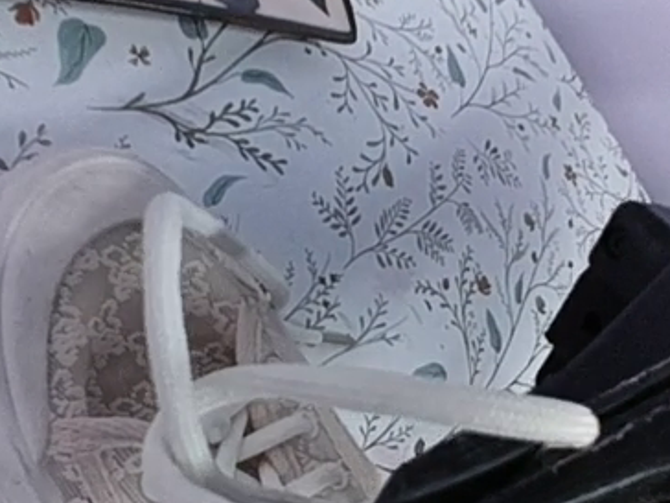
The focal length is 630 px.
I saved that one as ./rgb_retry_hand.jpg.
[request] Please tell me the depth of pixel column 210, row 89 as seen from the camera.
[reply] About 254 millimeters.
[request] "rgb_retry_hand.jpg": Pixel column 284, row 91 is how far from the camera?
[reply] Maybe 282 millimeters.
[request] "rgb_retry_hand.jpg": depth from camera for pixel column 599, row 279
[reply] Close to 136 millimeters.
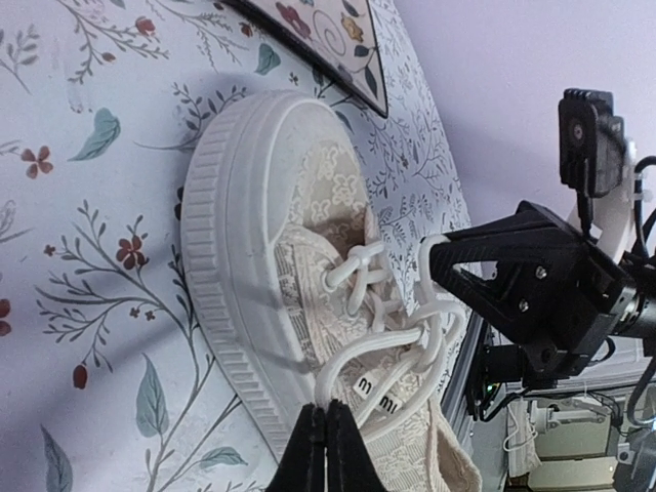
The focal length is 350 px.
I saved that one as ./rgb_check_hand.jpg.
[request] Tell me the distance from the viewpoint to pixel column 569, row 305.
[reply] Pixel column 569, row 305 sits about 154 millimeters away.
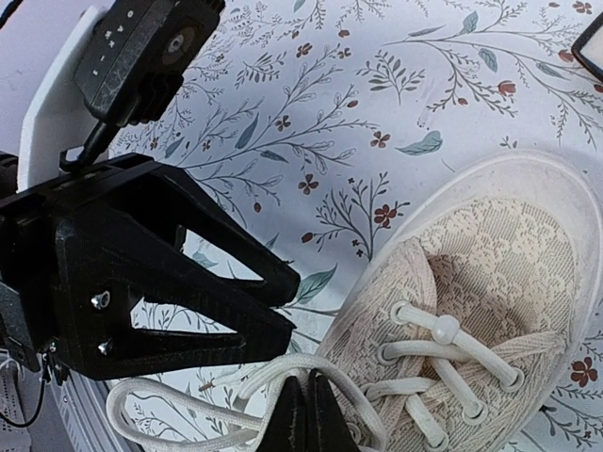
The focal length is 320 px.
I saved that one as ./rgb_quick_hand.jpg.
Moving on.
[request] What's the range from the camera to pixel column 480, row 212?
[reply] Its depth is about 103 millimeters.
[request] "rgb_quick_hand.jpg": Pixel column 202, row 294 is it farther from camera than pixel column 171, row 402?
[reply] No.
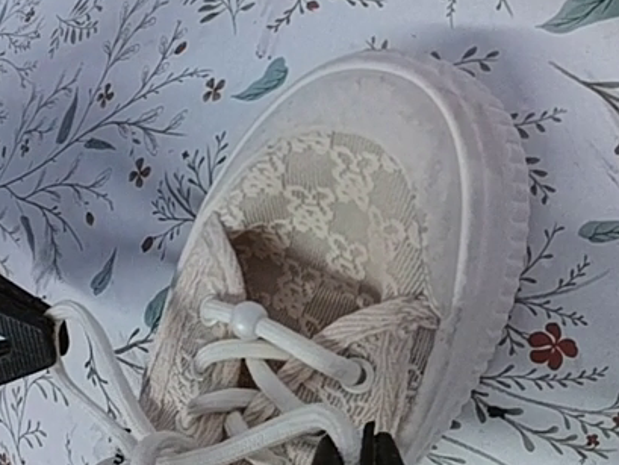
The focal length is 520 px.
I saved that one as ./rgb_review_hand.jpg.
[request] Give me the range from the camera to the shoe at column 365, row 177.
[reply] 126 millimeters or so.
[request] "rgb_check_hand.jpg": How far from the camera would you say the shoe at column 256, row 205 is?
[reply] Maybe 119 millimeters.
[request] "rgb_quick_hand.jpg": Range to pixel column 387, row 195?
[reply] I'd say 177 millimeters.
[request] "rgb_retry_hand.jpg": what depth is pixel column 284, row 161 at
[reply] About 267 millimeters from the camera.
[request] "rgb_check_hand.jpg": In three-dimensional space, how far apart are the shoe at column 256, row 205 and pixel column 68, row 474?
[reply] 118 millimeters or so.
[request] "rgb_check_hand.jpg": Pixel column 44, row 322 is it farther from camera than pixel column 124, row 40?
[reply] No.
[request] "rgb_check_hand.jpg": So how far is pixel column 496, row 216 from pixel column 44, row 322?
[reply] Estimated: 674 millimeters.
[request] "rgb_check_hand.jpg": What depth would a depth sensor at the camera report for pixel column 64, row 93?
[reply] It's about 100 millimeters away.
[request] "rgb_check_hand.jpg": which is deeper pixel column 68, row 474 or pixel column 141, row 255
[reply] Pixel column 141, row 255 is farther.
